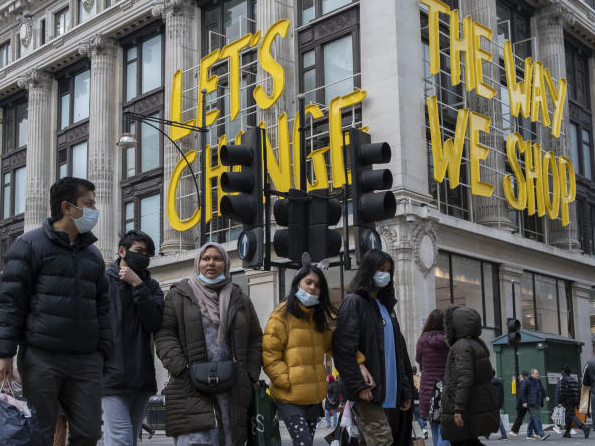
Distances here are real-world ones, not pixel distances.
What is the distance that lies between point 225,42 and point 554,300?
706 inches

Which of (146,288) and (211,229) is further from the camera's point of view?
(211,229)

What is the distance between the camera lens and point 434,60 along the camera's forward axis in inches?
1265

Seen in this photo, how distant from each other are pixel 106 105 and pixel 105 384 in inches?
1487

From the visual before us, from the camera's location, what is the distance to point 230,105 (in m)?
35.2

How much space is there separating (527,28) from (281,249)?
34.8 m

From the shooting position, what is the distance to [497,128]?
35.9 metres

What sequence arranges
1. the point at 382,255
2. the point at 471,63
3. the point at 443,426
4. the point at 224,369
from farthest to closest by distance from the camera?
the point at 471,63, the point at 443,426, the point at 382,255, the point at 224,369

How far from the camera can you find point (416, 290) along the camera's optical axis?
30521 mm

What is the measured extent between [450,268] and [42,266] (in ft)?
93.6

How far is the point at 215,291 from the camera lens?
6443 mm

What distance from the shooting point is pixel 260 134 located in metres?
9.94

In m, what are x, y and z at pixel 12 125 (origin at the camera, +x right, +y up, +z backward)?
(-15.77, 5.39, -50.01)

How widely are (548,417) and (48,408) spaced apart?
25.5m

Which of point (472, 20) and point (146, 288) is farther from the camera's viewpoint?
point (472, 20)

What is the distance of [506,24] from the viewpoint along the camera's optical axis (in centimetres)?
3874

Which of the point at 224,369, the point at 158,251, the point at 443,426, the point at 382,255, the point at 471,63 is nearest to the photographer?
the point at 224,369

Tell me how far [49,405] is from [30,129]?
142 ft

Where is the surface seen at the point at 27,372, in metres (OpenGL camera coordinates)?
(-1.64, -0.91, -5.44)

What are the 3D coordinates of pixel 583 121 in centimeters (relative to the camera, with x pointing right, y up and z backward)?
(1392, 493, -4454)

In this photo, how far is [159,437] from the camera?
26212mm

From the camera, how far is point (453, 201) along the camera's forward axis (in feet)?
115

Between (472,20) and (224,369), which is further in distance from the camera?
(472,20)
